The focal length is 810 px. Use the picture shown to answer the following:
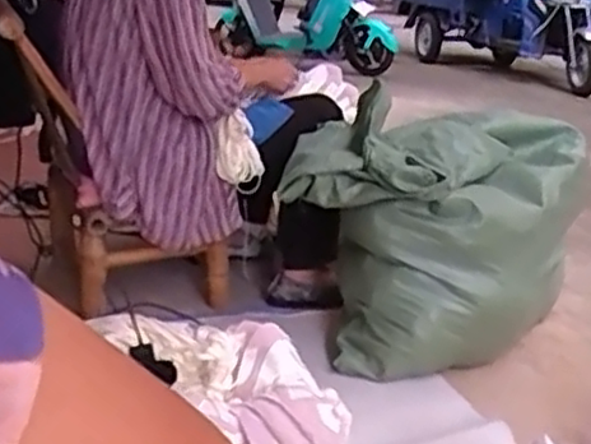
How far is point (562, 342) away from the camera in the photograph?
5.773ft

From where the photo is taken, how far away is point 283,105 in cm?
163.1

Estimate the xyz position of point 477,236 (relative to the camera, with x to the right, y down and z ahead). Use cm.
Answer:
(32.6, 2.7, 142.7)

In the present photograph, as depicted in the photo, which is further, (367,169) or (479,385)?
(479,385)

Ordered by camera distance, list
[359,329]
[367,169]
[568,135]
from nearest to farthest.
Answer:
1. [367,169]
2. [359,329]
3. [568,135]

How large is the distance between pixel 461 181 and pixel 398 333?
31.4 centimetres

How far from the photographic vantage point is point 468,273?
143.5 cm

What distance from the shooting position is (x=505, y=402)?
1.53 metres

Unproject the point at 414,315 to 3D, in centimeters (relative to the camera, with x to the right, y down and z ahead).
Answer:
(21.5, 17.0, 144.8)

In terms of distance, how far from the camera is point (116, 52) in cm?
147.5

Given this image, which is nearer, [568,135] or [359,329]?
[359,329]

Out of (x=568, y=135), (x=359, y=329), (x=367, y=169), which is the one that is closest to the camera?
(x=367, y=169)

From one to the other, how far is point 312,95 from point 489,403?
742 mm

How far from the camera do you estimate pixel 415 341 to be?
144.8cm

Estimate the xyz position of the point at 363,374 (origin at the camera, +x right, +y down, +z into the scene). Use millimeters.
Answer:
(129, 286, 1516)

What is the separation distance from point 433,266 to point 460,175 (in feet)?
0.69

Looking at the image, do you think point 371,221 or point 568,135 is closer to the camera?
point 371,221

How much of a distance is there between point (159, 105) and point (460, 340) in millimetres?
691

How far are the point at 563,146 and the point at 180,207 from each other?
812 millimetres

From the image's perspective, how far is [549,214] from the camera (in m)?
1.54

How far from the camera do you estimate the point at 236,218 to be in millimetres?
1645

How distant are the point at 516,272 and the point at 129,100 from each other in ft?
2.51

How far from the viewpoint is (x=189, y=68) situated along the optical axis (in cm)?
147.5
